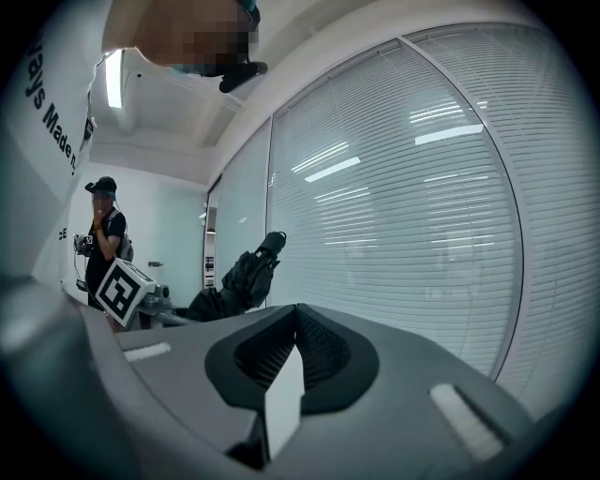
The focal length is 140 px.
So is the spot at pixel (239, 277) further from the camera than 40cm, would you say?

no

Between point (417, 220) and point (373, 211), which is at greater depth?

point (373, 211)

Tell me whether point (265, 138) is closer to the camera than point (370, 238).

no

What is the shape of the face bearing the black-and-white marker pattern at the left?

Square

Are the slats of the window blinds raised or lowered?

Lowered

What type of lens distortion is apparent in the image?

Fisheye distortion with dark, vignetted corners

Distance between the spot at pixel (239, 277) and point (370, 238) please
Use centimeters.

50.5cm

